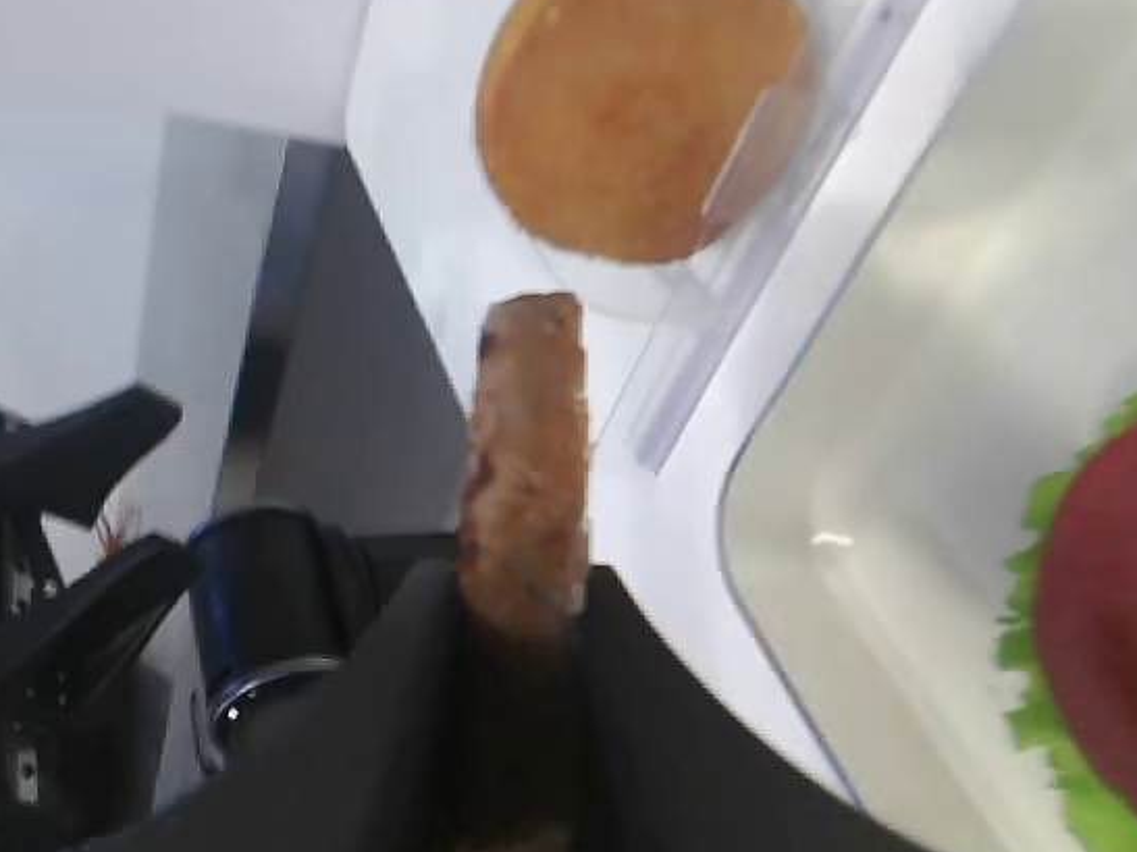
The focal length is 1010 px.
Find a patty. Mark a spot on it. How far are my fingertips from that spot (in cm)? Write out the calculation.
Where the fingertips would meet: pixel (523, 615), depth: about 12.2 cm
Patty: pixel (526, 441), depth: about 10.6 cm
Ahead = object depth - fingertip depth = 10.6 - 12.2 = -1.6 cm
Right of the fingertips: about 0.0 cm
Down from the fingertips: about -2.2 cm
Distance = sqrt(ahead^2 + right^2 + down^2) = sqrt((-1.6)^2 + 0.0^2 + (-2.2)^2) = 2.7 cm
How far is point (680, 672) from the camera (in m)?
0.091
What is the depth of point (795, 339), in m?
0.309
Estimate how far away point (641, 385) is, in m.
0.371
